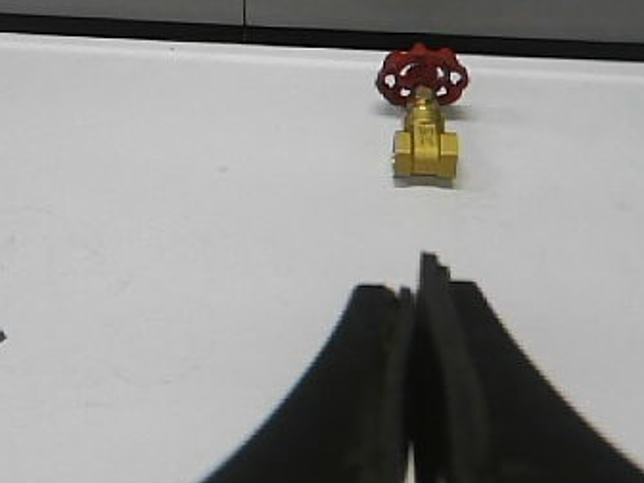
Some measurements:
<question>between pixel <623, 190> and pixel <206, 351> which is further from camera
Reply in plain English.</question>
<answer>Ranking pixel <623, 190> and pixel <206, 351> by depth, the farther comes out as pixel <623, 190>.</answer>
